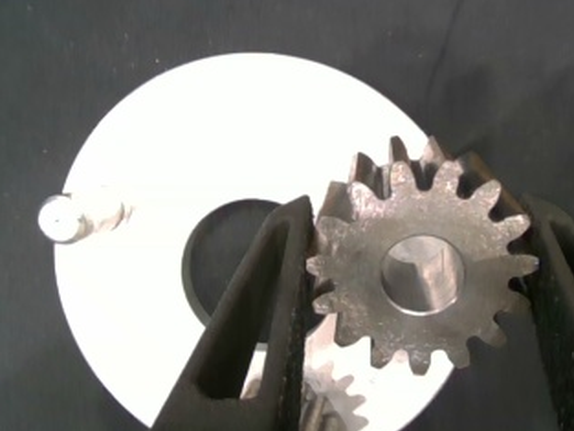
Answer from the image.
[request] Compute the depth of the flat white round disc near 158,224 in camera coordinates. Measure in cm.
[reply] approx. 19.9 centimetres
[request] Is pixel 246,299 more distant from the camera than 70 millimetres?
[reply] yes
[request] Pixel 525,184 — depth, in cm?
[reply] approx. 17.5 centimetres
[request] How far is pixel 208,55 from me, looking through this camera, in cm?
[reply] approx. 19.0 centimetres
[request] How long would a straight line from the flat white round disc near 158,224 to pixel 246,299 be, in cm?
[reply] approx. 11.1 centimetres
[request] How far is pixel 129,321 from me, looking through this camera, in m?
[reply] approx. 0.208 metres
